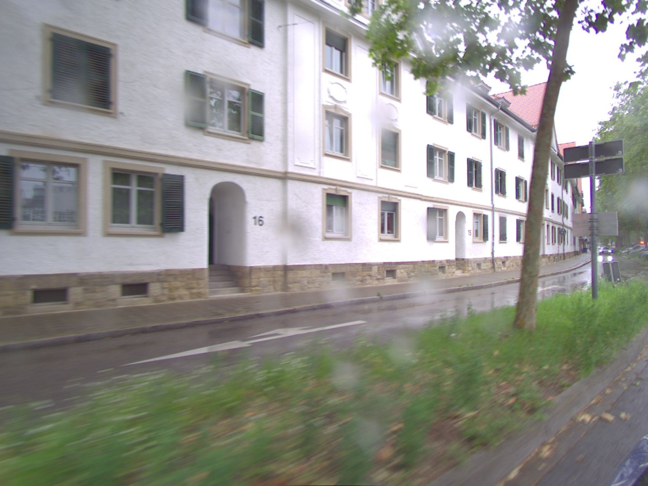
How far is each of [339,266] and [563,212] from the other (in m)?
34.9

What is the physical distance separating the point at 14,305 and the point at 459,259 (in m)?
19.6

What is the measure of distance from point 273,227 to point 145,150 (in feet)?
14.4

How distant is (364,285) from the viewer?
15.4 meters

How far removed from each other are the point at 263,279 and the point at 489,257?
16.4 metres

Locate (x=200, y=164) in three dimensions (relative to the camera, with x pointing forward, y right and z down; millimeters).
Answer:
(11599, -3536, -2167)

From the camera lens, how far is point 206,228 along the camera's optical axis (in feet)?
46.7

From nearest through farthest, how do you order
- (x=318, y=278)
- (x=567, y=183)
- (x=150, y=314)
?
(x=150, y=314), (x=318, y=278), (x=567, y=183)

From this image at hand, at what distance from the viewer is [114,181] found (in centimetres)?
1086

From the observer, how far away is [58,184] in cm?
1000

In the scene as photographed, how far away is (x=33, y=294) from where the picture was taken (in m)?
9.33

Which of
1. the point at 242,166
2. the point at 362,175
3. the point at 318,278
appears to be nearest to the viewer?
the point at 242,166

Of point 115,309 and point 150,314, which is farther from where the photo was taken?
point 150,314

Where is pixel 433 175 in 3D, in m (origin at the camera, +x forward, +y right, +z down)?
(19.57, 5.42, -3.19)

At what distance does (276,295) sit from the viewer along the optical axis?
12.4m

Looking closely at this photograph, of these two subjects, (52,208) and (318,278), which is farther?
(318,278)

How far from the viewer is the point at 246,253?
12682mm

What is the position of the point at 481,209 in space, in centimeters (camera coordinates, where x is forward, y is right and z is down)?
(2315, 916, -190)

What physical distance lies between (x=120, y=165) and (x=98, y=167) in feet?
1.66

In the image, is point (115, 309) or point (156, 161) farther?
point (156, 161)

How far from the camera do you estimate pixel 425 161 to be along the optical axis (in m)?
19.1

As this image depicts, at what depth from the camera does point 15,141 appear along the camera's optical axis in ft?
29.6

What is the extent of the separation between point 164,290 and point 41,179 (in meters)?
3.76
